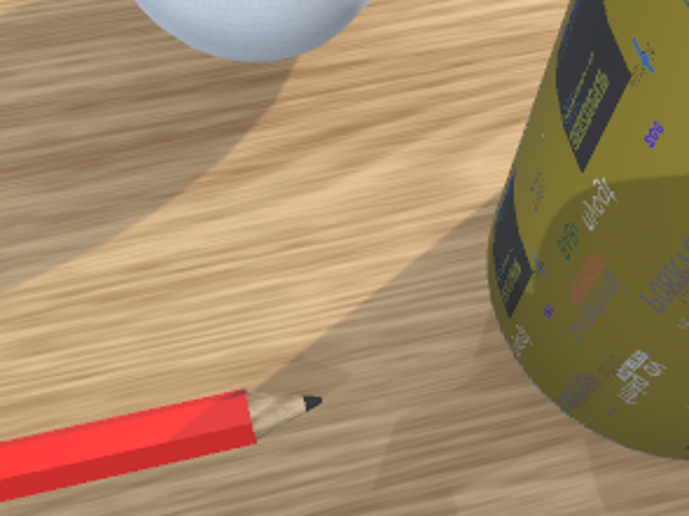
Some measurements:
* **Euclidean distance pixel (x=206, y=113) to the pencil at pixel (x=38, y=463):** 0.080 m
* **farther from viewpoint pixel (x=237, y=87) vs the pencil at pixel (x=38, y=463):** Pixel (x=237, y=87)
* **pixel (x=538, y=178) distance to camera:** 0.130 m
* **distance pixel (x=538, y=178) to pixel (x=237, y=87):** 0.086 m
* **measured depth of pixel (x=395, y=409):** 0.164 m
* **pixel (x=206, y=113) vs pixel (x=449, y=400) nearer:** Pixel (x=449, y=400)
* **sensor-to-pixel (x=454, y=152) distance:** 0.189 m
